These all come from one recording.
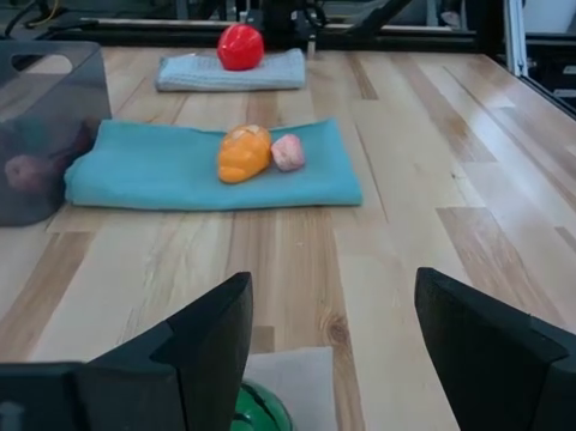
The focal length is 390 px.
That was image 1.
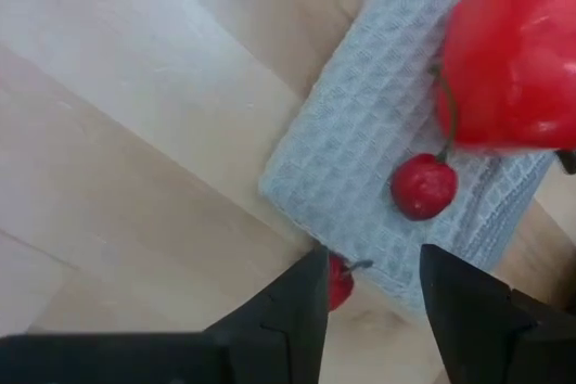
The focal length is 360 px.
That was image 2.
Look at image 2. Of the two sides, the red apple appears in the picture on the right.
